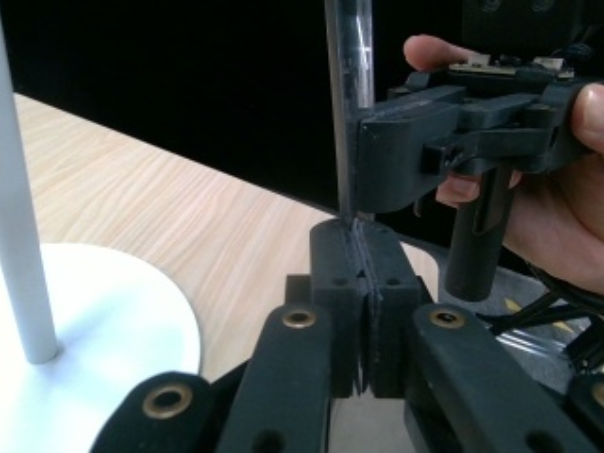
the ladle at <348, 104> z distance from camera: 95mm.
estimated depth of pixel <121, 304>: 316mm.
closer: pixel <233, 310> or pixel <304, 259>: Pixel <233, 310>.
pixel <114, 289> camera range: 325mm.
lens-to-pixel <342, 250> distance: 93mm.
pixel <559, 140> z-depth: 144mm.
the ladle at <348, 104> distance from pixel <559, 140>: 95mm.
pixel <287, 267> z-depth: 413mm.
